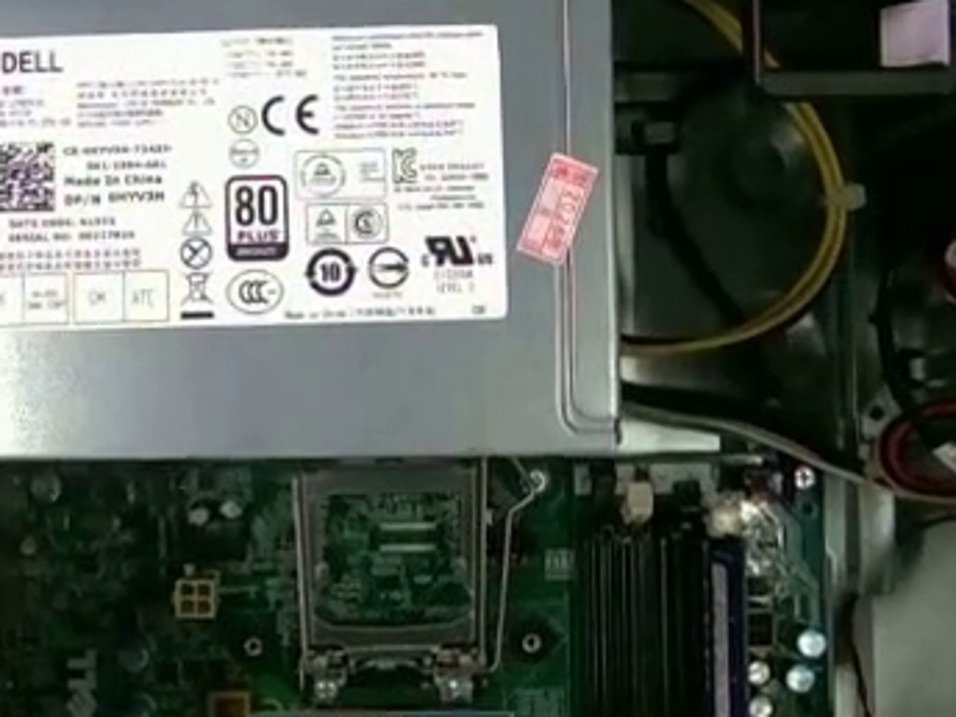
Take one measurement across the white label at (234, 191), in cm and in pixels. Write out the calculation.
Physical span ≈ 4.2 cm
Endpoints: (230, 31), (238, 323)
Span in the image = √((238 - 230)² + (323 - 31)²) = 292 px
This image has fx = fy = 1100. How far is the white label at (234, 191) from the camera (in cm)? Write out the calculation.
Distance = focal length · physical span / span in the image = 1100 · 4.2 / 292 = 15.8 cm
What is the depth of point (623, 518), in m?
0.286
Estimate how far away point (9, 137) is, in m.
0.158
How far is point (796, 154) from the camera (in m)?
0.310
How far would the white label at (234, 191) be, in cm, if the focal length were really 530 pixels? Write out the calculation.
Distance = focal length · physical span / span in the image = 530 · 4.2 / 292 = 7.6 cm
